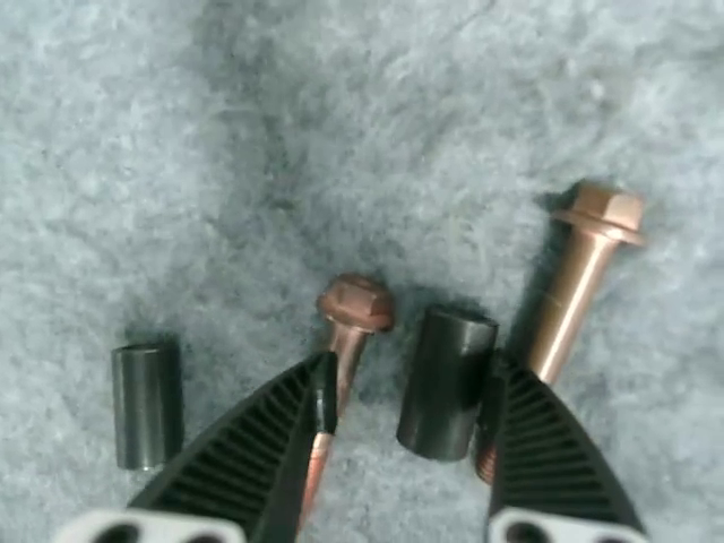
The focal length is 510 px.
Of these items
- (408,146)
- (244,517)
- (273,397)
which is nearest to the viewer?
(244,517)

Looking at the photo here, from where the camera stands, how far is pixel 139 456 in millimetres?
140

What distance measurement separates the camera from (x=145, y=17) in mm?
147

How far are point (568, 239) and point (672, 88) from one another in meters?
0.039

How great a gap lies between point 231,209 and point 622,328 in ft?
0.341

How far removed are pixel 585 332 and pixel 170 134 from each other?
0.123 metres

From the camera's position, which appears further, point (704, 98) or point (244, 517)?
point (704, 98)

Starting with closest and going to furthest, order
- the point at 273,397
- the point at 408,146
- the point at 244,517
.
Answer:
the point at 244,517
the point at 273,397
the point at 408,146

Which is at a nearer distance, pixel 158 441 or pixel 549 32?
pixel 549 32

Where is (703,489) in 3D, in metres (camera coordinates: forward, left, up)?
(0.113, -0.073, -0.048)

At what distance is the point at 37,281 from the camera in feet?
0.530

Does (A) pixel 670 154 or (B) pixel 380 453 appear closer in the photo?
(A) pixel 670 154

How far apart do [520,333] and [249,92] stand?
0.095 meters

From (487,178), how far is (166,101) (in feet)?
0.305

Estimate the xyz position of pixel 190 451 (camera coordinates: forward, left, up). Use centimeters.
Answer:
(8.7, 3.1, -3.0)

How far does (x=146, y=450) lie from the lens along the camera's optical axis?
14.1cm

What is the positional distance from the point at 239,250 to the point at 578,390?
94mm

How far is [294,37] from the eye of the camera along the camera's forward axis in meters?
0.135

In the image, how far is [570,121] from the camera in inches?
4.60

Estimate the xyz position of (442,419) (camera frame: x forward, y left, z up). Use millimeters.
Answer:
(117, -16, -34)

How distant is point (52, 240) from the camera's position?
159 millimetres

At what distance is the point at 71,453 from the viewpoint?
161 millimetres

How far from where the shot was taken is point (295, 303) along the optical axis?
0.138 meters
